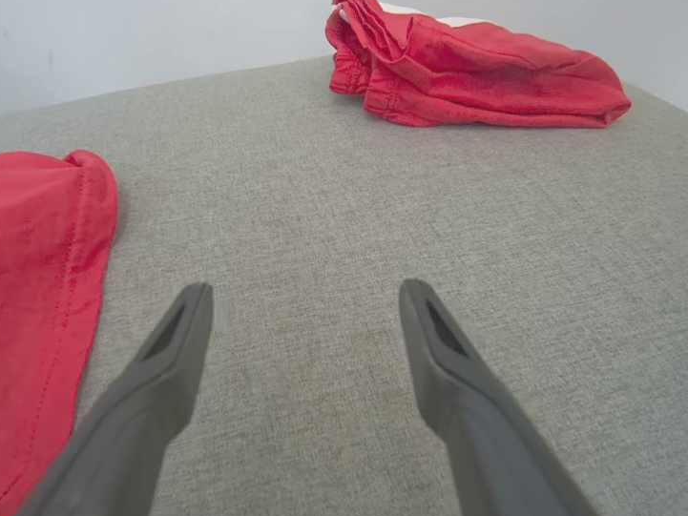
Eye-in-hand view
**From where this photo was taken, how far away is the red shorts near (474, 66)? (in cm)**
27 cm.

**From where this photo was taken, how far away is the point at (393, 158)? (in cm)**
26 cm.

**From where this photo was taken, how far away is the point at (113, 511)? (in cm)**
6 cm.

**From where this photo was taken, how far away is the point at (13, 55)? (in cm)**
48 cm.

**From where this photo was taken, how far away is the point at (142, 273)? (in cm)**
20 cm.

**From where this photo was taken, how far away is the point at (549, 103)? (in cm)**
28 cm.

